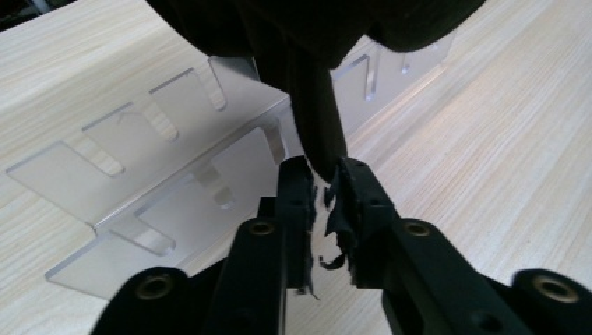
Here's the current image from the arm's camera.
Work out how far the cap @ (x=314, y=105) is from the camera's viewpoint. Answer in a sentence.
Its depth is about 8.8 cm.
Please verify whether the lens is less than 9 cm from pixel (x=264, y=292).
yep
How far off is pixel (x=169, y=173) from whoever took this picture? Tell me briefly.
21.4 cm.
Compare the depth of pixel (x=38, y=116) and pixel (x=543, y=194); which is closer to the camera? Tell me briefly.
Should be pixel (x=543, y=194).
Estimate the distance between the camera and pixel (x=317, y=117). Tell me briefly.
Approximately 9.0 cm.
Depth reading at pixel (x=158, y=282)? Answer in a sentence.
Pixel (x=158, y=282) sits about 6.2 cm away.
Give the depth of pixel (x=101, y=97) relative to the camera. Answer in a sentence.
Pixel (x=101, y=97) sits about 27.8 cm away.
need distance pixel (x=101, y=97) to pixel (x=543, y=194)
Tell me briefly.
Straight line: 36.2 cm.
